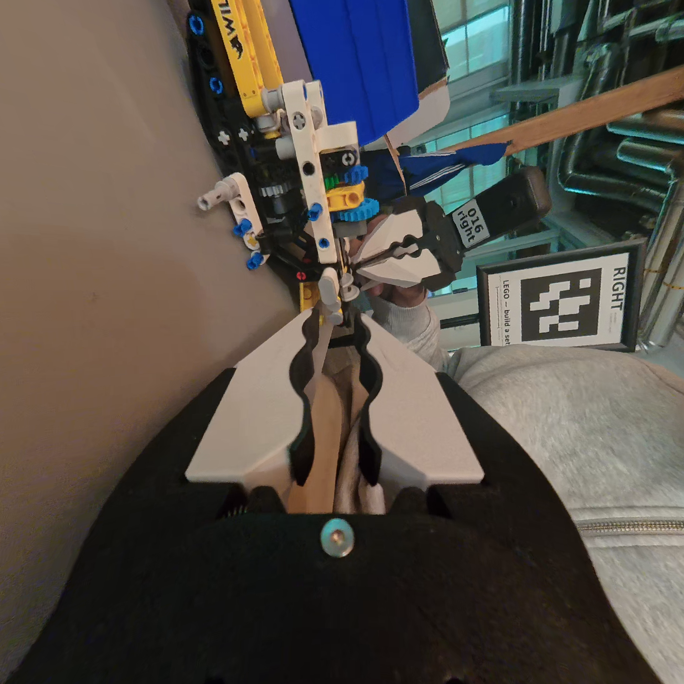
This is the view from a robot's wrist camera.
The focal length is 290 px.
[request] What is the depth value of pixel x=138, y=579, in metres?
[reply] ~0.045 m
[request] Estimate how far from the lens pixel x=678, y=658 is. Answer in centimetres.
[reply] ~15.0 cm
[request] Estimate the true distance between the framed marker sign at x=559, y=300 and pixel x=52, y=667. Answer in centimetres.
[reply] ~81.5 cm
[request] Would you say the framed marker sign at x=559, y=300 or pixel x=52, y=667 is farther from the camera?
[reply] the framed marker sign at x=559, y=300
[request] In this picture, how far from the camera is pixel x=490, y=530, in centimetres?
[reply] ~5.5 cm
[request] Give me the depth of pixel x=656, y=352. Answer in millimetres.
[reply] ~2418 mm
